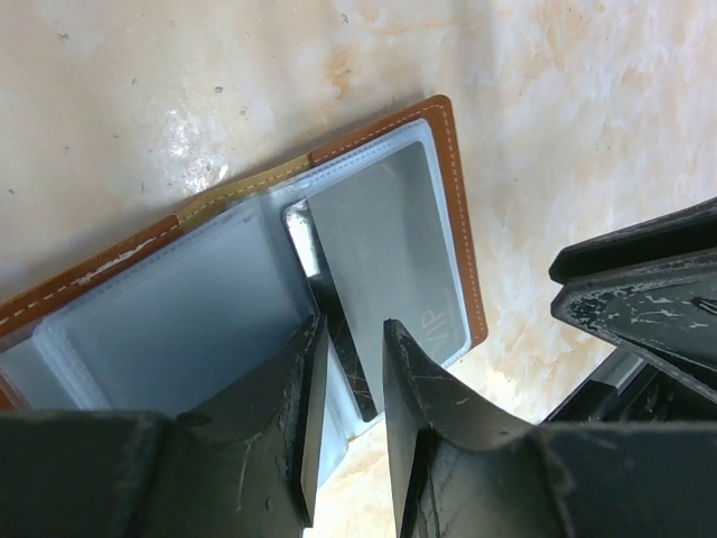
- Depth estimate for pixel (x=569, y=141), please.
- Depth: 24.3 centimeters.
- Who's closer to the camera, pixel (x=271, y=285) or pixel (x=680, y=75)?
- Closer: pixel (x=271, y=285)
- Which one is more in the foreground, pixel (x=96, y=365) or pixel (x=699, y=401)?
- The nearer one is pixel (x=96, y=365).
